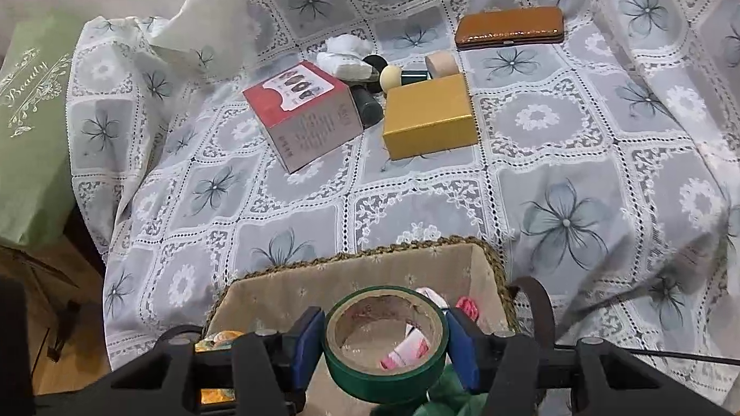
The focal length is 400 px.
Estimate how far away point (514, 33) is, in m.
0.470
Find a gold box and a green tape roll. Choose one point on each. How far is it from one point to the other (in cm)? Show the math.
Gold box: at (429, 115), depth ≈ 36.4 cm
Green tape roll: at (375, 385), depth ≈ 12.1 cm
Difference in the image plane ≈ 15.6 cm
Depth difference = 36.4 - 12.1 = 24.3 cm
Total distance = √(difference in the image plane² + depth difference²) = √(15.6² + 24.3²) = 28.9 cm
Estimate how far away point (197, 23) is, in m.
0.562
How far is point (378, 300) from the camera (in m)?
0.156
